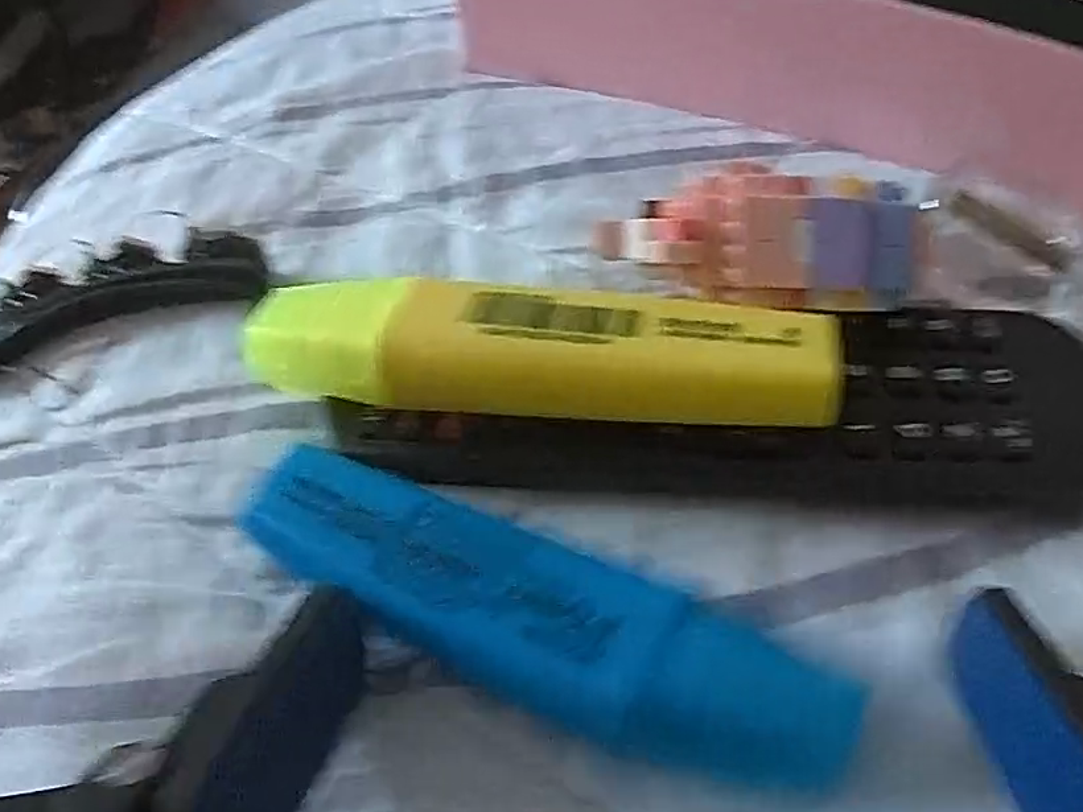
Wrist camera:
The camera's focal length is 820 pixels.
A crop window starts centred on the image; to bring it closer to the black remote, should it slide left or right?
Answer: Right
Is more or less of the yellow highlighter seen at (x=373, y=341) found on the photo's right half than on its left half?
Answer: Less
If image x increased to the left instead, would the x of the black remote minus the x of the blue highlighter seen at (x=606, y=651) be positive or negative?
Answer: Negative
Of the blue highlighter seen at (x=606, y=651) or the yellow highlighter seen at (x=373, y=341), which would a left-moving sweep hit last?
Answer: The yellow highlighter
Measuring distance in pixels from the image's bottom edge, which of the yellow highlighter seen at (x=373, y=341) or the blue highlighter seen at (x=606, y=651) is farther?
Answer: The yellow highlighter
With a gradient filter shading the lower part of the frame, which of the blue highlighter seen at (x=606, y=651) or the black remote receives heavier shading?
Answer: The blue highlighter
